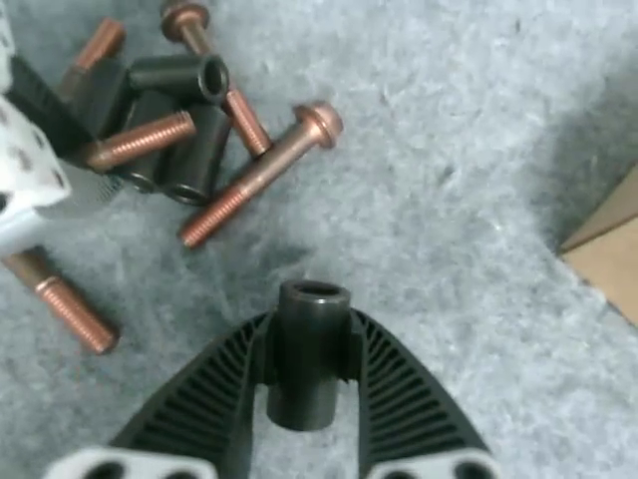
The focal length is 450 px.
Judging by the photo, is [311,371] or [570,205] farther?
[570,205]

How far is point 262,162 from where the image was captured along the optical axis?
168 millimetres

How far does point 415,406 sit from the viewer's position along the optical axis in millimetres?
90

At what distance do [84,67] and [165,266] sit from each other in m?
0.086

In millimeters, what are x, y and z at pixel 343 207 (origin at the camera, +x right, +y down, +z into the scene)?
(5, -12, 171)

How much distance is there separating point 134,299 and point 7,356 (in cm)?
4.3

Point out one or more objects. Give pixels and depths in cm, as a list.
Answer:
- sleeve (304,359): 11.6 cm

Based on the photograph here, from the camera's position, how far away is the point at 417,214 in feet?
0.565

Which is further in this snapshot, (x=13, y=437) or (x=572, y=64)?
(x=572, y=64)

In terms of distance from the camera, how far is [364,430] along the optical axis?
0.087 m

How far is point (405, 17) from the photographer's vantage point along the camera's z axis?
0.202 m

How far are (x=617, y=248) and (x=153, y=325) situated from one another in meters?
0.154

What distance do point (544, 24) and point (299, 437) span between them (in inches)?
8.07

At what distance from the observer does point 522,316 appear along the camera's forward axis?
0.163 m

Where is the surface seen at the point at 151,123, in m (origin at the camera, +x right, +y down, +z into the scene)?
(-0.060, -0.039, 0.151)

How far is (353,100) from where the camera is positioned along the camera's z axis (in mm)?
186

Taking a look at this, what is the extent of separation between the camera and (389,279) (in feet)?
0.536

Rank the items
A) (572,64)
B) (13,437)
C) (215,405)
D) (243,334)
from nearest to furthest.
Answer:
(215,405) < (243,334) < (13,437) < (572,64)
